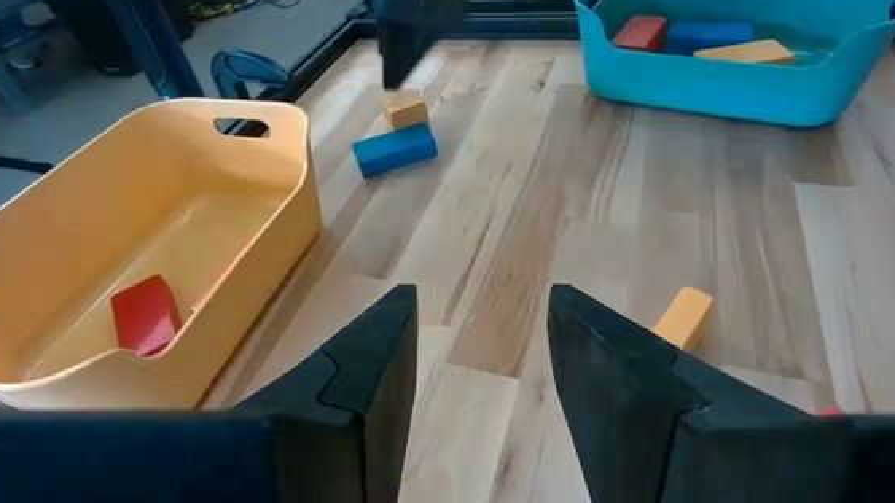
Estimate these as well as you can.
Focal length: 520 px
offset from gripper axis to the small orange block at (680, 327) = 0.09 meters right; 0.06 meters down
